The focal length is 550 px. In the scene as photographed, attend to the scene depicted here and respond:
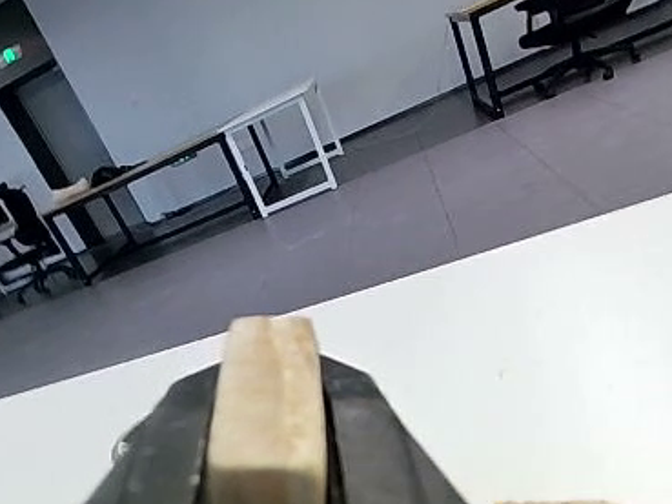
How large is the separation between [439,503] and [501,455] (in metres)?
0.204

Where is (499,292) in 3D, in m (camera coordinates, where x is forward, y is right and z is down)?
(0.362, 0.104, 0.027)

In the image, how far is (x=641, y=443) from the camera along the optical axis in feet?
0.734

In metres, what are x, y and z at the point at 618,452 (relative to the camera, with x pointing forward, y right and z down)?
(0.224, 0.113, 0.081)

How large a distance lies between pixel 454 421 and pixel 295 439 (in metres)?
0.227

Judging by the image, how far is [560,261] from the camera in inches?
14.56

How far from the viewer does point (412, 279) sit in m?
0.427

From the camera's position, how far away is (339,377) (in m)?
0.079

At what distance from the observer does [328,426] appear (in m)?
0.071

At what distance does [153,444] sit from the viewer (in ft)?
0.212

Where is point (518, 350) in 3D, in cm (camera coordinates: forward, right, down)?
(30.4, 9.8, 5.4)

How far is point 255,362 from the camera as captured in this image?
0.079m

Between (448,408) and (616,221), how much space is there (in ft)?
0.643

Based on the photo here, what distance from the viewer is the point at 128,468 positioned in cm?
6.1

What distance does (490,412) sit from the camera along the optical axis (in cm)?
26.9

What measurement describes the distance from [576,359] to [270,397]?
0.813 feet
